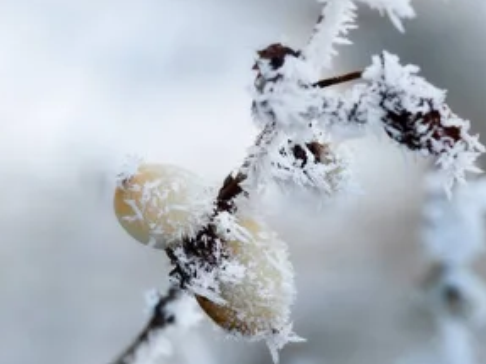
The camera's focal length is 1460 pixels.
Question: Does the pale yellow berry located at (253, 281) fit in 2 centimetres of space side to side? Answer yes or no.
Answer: yes

